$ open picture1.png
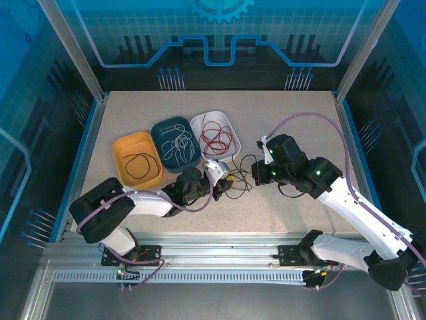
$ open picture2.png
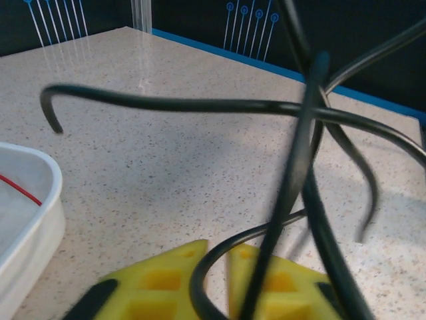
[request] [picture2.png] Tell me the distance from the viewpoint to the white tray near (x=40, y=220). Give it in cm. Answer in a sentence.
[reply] I'd estimate 16.3 centimetres.
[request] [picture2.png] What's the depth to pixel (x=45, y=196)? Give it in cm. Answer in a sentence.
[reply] That's 22.5 centimetres.
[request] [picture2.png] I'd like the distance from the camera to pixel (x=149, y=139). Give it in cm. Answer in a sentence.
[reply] I'd say 33.9 centimetres.
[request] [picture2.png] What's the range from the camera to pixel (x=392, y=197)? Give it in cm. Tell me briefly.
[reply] Roughly 30.6 centimetres.
